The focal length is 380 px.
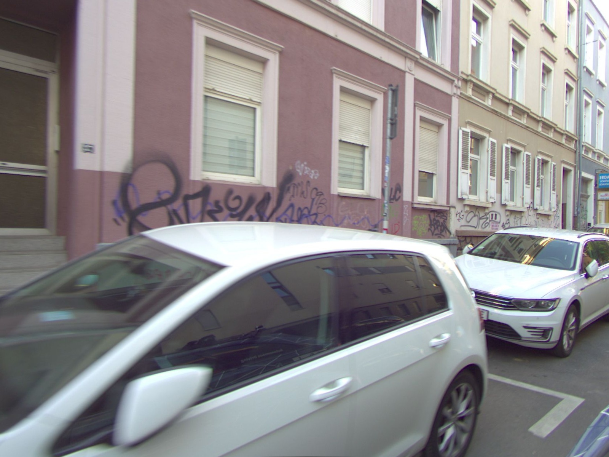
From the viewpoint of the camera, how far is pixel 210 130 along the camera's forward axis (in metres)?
5.70

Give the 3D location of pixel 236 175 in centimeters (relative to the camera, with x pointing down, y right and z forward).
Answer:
(-80, -106, 595)

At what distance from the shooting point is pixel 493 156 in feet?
36.3

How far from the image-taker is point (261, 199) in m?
6.02

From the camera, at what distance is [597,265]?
497cm

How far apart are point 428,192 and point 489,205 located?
294 cm

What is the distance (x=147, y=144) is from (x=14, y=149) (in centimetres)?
188

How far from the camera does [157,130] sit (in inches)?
194

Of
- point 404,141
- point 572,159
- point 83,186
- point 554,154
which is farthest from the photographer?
point 572,159

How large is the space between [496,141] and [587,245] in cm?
654

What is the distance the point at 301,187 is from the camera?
21.3 feet

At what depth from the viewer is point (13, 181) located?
5082 mm

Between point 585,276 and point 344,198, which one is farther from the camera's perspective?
point 344,198

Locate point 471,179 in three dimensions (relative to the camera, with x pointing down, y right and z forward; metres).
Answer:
(-1.30, 4.57, 10.25)

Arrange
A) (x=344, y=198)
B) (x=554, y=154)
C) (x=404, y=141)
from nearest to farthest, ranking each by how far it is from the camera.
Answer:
(x=344, y=198) < (x=404, y=141) < (x=554, y=154)

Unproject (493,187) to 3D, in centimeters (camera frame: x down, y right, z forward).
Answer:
(-115, 558, 1107)

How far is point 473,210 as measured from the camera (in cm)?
1052

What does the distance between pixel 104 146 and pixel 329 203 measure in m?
3.71

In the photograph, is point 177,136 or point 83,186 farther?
point 177,136

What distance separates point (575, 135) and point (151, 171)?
1757 centimetres

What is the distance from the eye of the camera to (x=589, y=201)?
18.0 metres

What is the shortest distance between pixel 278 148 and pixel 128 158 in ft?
7.64

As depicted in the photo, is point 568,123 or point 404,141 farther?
point 568,123
